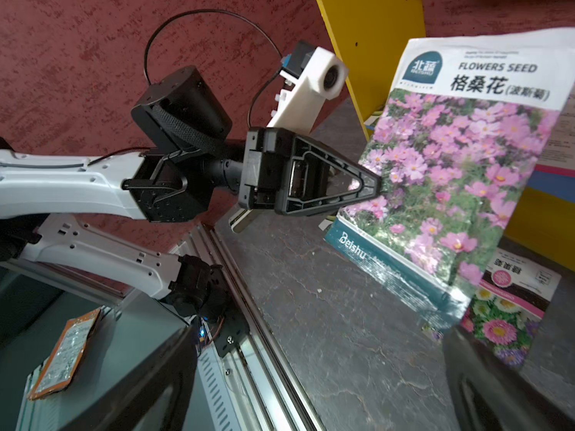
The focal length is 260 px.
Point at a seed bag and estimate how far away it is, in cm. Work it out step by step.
Pixel: (480, 91)
Edges: (381, 116), (525, 184)
Size in pixels = sqrt((525 - 381)**2 + (184 - 116)**2) = 159 px
True size ~ 10.2 cm
Distance from the camera = focal length * true size / size in pixels = 260 * 10.2 / 159 = 16.7 cm
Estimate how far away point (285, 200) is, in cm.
21.9
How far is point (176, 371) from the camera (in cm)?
8.3
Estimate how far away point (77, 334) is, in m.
0.673
